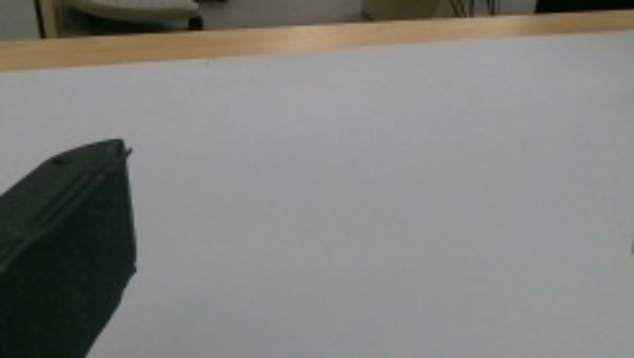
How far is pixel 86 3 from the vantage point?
1.754 m

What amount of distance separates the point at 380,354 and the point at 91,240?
151mm

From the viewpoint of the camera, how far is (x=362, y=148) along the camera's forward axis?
319mm

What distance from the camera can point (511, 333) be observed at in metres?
0.222

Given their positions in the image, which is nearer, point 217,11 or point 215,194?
point 215,194

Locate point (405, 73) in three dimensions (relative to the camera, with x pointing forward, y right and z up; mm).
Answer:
(404, 65, 77)

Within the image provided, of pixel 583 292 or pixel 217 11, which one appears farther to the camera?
pixel 217 11

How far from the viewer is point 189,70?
372mm

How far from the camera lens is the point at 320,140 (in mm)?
319

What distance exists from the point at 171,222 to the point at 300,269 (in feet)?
0.205

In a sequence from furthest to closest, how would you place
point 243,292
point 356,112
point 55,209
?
point 356,112 → point 243,292 → point 55,209

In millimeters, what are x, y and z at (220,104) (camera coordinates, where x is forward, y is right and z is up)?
(341, -59, 46)

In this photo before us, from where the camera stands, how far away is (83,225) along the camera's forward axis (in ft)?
0.255

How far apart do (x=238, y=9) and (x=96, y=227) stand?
2.155 m

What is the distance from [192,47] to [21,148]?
0.193 meters

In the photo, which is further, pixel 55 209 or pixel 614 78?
pixel 614 78

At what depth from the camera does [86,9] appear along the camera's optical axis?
5.778ft

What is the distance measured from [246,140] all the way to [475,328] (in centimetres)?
15.6

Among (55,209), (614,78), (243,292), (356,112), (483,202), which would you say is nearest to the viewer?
(55,209)

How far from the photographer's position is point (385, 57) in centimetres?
42.0

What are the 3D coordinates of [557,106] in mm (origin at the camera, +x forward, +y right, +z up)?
(385, 168, 50)

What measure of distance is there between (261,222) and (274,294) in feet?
0.140

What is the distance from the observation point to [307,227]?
260 millimetres
